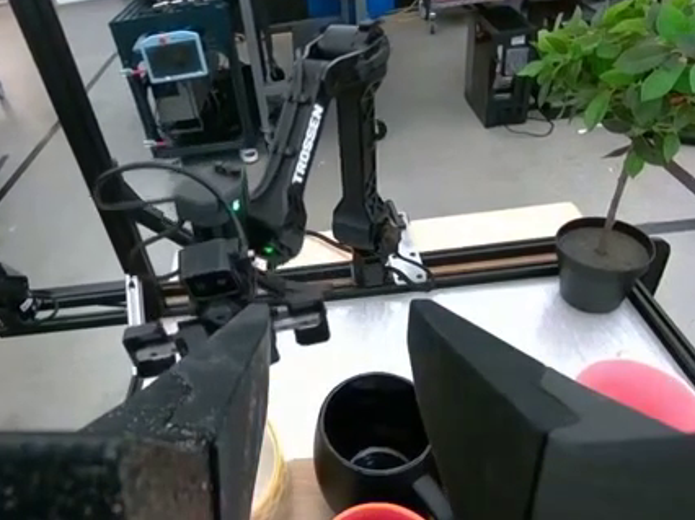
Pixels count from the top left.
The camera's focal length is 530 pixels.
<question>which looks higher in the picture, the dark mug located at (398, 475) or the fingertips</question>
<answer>The fingertips are higher in the picture.</answer>
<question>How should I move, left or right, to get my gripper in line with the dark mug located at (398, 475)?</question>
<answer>That's right.</answer>
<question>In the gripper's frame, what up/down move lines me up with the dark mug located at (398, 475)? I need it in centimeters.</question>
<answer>Shift 22.2 centimeters down.</answer>
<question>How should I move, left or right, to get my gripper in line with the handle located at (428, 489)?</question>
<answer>That's right.</answer>
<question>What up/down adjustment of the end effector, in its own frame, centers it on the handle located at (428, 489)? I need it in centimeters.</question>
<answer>The gripper should go 23.3 centimeters down.</answer>
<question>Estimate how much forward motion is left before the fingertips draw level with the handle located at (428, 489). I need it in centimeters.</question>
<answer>Approximately 17.5 centimeters.</answer>
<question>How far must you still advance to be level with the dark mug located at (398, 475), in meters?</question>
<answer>Approximately 0.177 meters.</answer>
